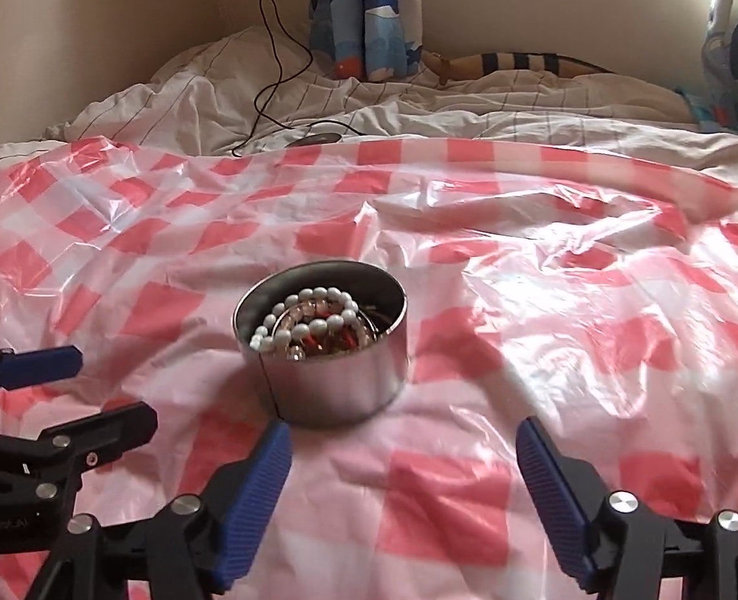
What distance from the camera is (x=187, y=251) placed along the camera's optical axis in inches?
13.57

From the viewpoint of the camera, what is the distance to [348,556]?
0.462 ft

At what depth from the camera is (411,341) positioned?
0.826 ft

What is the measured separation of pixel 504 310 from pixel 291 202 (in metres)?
0.249

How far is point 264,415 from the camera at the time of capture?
209 mm

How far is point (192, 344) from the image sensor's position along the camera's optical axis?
25.5cm

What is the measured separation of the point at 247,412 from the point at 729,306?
1.190 ft

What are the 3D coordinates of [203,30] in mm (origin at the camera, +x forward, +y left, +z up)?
(878, 498, 786)

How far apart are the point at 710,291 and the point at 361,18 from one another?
79.3cm

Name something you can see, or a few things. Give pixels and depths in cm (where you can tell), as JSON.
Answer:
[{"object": "tin", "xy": [339, 391], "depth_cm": 19.4}, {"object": "beads", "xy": [313, 320], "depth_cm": 21.4}, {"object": "black cable", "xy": [281, 54]}]

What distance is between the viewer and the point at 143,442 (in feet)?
0.449

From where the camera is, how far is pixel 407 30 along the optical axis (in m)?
0.738

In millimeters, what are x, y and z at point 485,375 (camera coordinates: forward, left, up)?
(212, -65, -42)

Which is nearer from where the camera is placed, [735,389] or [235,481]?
[235,481]

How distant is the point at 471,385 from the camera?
21.3 cm

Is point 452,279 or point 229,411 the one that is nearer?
point 229,411

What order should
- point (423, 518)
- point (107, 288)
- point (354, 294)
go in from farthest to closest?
point (107, 288) → point (354, 294) → point (423, 518)

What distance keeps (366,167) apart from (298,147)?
0.455 ft
